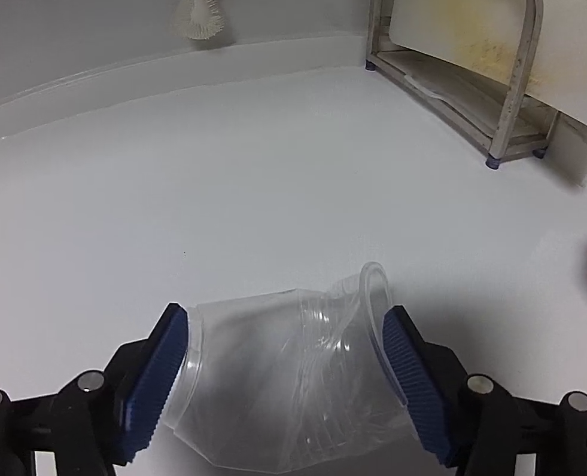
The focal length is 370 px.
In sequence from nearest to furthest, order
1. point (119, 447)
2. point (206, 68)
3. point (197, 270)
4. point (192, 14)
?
point (119, 447), point (197, 270), point (192, 14), point (206, 68)

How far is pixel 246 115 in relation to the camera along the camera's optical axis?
31.3cm

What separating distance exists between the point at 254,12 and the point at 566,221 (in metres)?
0.35

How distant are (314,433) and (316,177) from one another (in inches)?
6.62

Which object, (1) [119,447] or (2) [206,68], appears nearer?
(1) [119,447]

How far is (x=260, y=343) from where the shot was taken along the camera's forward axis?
0.534ft

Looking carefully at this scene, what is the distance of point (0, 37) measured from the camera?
0.24 m

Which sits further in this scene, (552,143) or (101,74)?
(101,74)

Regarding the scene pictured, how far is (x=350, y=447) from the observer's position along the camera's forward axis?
131mm

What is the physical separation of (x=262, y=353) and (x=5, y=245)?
197mm

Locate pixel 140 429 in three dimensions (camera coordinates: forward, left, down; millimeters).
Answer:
(71, 35, 45)

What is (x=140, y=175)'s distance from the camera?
0.25 m

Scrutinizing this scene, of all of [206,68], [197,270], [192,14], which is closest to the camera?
[197,270]

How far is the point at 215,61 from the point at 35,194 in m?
0.23

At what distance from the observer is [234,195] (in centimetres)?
23.8

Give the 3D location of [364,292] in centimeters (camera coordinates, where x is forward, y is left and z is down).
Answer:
(18.3, -3.6, 2.8)

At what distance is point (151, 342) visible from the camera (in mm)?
90

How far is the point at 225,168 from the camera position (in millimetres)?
259

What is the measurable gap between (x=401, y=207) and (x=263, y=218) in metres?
0.09

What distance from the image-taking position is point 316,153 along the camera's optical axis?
272 mm

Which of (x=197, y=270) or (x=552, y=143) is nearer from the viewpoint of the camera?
(x=197, y=270)

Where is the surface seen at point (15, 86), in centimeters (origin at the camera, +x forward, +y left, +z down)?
(28.1, 29.6, -15.7)

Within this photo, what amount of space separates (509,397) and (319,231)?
15.6 centimetres
